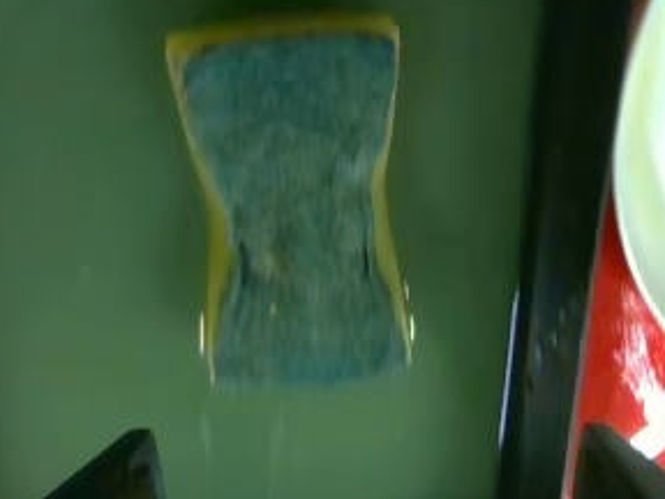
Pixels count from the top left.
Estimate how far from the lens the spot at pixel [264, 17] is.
19 cm.
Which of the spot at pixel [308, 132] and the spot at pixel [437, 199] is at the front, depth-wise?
The spot at pixel [308, 132].
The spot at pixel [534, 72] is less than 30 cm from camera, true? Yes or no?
Yes.
